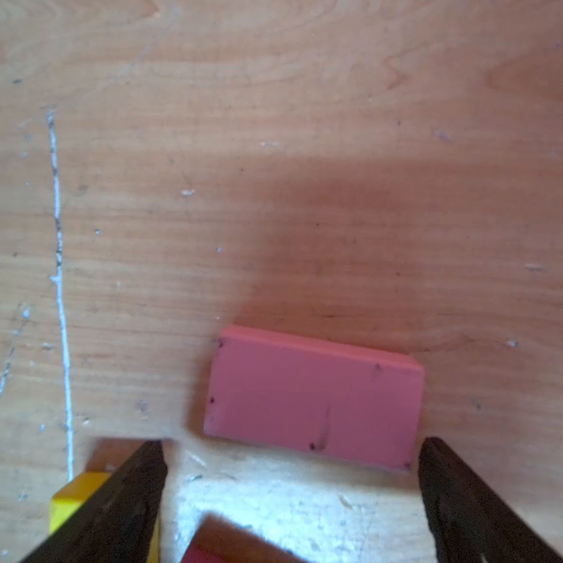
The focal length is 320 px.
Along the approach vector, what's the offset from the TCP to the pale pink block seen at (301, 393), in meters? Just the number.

0.007

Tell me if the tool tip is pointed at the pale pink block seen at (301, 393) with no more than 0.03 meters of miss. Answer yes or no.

yes

